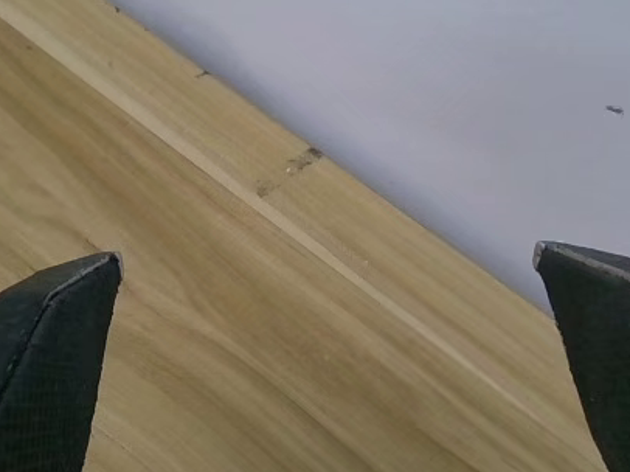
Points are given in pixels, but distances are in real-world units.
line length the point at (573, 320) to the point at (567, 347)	0.5 cm
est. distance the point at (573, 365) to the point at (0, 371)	8.0 cm
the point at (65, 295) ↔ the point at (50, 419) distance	1.5 cm
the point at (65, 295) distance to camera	7.8 cm
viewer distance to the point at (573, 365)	9.5 cm
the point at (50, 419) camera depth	7.2 cm
